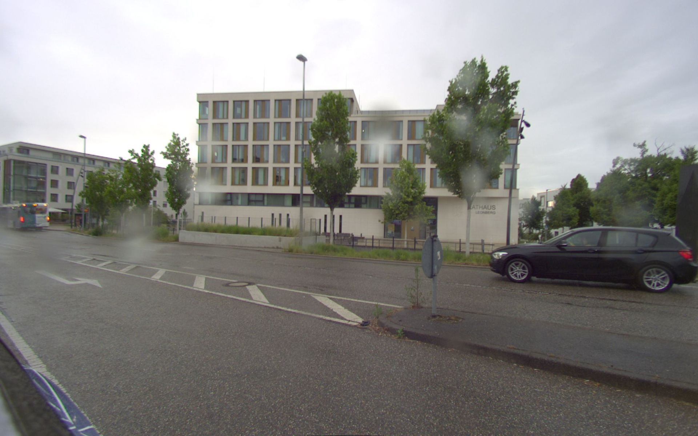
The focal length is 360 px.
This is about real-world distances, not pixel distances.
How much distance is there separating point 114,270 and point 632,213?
40405 mm

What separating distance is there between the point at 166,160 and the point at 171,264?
14673 mm

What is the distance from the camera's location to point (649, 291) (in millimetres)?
7892

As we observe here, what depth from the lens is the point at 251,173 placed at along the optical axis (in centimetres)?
5402

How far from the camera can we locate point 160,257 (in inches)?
633

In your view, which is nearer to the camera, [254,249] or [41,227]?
[254,249]

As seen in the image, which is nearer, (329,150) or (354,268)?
(354,268)

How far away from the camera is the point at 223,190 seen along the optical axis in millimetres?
54597

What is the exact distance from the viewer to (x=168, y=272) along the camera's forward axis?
36.8ft

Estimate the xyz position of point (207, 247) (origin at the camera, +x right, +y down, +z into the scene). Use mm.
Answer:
(-8077, 1770, 21509)

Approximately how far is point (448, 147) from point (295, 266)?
7.40 metres

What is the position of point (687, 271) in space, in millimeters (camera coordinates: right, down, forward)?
(7119, 1103, 7518)

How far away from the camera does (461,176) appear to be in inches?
568

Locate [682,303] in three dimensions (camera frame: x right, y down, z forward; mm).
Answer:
(6302, 1562, 6753)

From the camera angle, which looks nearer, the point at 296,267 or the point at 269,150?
the point at 296,267

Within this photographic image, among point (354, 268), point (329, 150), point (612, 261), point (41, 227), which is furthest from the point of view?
point (41, 227)

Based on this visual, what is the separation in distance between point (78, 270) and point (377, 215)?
4399 cm

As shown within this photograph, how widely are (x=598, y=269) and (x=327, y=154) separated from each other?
40.2 ft

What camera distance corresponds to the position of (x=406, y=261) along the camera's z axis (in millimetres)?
14330

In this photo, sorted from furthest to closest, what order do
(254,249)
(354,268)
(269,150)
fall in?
(269,150)
(254,249)
(354,268)

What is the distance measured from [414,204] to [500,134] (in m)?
13.8

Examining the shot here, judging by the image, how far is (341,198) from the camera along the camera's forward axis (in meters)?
18.3

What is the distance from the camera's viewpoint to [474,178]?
47.7ft
